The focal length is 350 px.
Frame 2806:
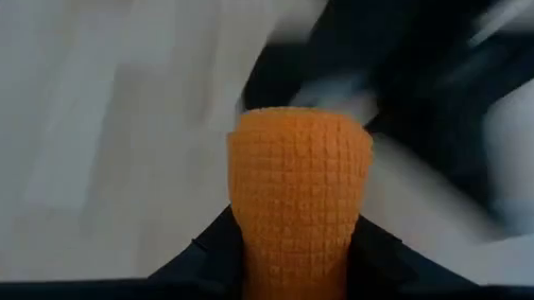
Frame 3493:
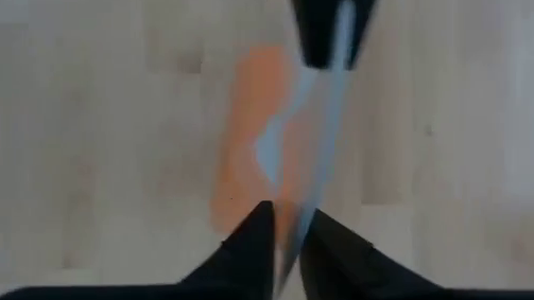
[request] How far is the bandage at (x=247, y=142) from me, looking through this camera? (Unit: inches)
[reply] In this image, the depth of the bandage at (x=247, y=142) is roughly 10.6 inches.
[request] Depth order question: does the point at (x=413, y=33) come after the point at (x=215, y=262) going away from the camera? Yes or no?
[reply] yes
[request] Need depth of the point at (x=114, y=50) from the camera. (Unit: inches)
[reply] The estimated depth of the point at (x=114, y=50) from the camera is 10.3 inches.
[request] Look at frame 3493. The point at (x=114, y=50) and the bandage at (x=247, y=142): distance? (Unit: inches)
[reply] The point at (x=114, y=50) and the bandage at (x=247, y=142) are 5.0 inches apart.
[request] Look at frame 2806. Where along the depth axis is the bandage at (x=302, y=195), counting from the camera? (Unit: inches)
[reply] From where the picture was taken, the bandage at (x=302, y=195) is about 3.1 inches away.
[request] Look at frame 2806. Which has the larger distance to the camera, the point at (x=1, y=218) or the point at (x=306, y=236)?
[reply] Between the point at (x=1, y=218) and the point at (x=306, y=236), the more distant from the lens is the point at (x=1, y=218).
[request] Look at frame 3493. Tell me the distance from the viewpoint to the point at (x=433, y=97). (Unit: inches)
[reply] Relative to the camera, the point at (x=433, y=97) sits at a depth of 11.4 inches.
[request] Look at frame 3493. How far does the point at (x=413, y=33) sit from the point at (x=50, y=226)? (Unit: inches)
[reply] A string stretched from the point at (x=50, y=226) to the point at (x=413, y=33) would measure 12.9 inches.
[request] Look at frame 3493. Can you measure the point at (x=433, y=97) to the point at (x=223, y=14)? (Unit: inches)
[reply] The 3D distance between the point at (x=433, y=97) and the point at (x=223, y=14) comes to 7.2 inches.
